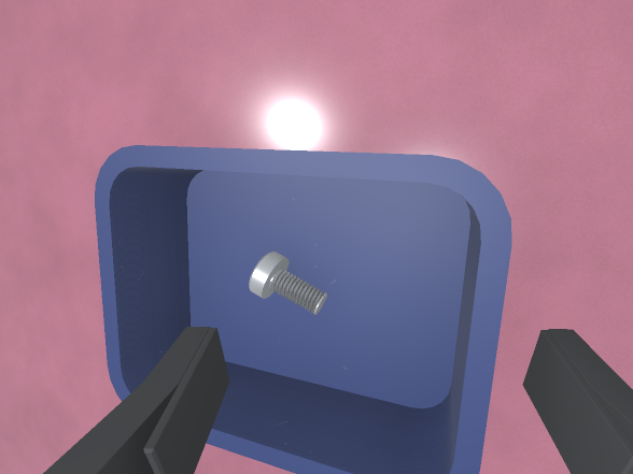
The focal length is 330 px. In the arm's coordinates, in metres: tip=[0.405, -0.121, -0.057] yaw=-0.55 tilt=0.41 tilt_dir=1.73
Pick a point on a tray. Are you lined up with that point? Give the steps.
Tray: at (373, 324)
Where the gripper would land: (393, 311)
Gap right in the image ≈ -0.009 m
Gap up in the image ≈ -0.007 m
Image right, in the arm's axes = (cos(yaw), sin(yaw)) = (cos(-0.55), sin(-0.55)) = (0.853, -0.523)
Image up, in the arm's axes = (-sin(yaw), cos(yaw)) = (0.523, 0.853)
Move = gap right · image right + gap up · image up = -0.009 · (0.853, -0.523) + (-0.007) · (0.523, 0.853) = (-0.011, -0.001) m
New position = tip + move = (0.405, -0.121) + (-0.011, -0.001) = (0.394, -0.122) m
Length of the move = √((-0.011)² + (-0.001)²) = 0.011 m
Lined up (within 0.02 m)? 0.011 < 0.02, so yes
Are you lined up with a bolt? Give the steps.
Bolt: at (284, 283)
Where the gripper would land: (393, 311)
Gap right in the image ≈ -0.041 m
Gap up in the image ≈ 0.012 m
Image right, in the arm's axes = (cos(yaw), sin(yaw)) = (cos(-0.55), sin(-0.55)) = (0.853, -0.523)
Image up, in the arm's axes = (-sin(yaw), cos(yaw)) = (0.523, 0.853)
Move = gap right · image right + gap up · image up = -0.041 · (0.853, -0.523) + 0.012 · (0.523, 0.853) = (-0.029, 0.032) m
New position = tip + move = (0.405, -0.121) + (-0.029, 0.032) = (0.376, -0.089) m
Length of the move = √((-0.029)² + 0.032²) = 0.043 m
Lined up (within 0.02 m)? 0.043 ≥ 0.02, so no
